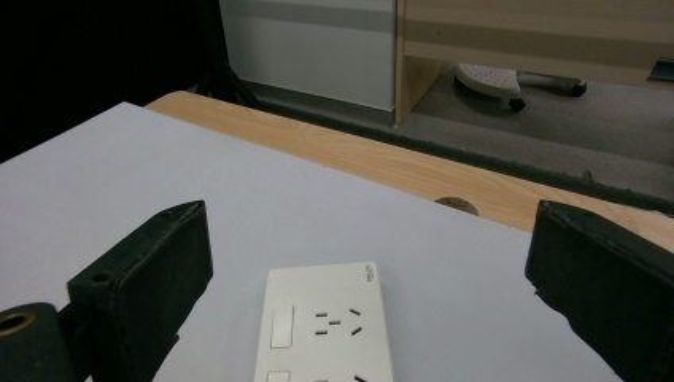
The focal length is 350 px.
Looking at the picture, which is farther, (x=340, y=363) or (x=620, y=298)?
(x=340, y=363)

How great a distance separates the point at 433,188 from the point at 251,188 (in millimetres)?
202

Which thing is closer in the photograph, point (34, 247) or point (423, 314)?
point (423, 314)

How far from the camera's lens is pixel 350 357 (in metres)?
0.21

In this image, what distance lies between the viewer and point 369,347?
217 mm

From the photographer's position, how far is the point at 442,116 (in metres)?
1.63

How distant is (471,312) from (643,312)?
20.6 centimetres

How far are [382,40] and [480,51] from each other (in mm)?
375

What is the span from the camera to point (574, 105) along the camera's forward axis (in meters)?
1.61

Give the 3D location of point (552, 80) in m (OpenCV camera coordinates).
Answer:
(1.133, -0.578, 1.800)

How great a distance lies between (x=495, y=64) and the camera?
1.26m

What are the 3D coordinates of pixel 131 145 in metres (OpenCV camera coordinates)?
(-0.282, -0.062, 0.472)

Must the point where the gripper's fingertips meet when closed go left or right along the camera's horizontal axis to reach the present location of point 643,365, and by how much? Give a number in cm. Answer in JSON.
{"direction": "right", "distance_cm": 4.9}

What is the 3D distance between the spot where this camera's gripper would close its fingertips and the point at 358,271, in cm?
15.9

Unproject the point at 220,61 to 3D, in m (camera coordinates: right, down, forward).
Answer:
(-0.451, -0.501, 1.336)

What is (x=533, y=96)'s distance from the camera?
171.3cm

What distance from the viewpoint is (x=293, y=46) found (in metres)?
1.62

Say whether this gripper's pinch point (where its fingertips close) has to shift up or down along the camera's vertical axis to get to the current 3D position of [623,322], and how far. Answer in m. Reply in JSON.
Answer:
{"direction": "down", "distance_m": 0.019}

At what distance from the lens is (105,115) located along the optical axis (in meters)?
0.55

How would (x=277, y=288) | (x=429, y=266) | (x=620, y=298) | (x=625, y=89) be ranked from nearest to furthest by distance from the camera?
1. (x=620, y=298)
2. (x=277, y=288)
3. (x=429, y=266)
4. (x=625, y=89)

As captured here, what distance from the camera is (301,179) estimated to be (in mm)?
387

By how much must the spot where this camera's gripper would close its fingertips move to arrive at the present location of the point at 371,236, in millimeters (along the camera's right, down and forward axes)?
(23, 35, 205)

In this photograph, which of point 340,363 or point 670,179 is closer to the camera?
point 340,363

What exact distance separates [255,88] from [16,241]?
1682 millimetres

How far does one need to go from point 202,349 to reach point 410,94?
60.54 inches

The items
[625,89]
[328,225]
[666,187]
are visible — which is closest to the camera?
[328,225]

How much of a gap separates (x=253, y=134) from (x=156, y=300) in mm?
454
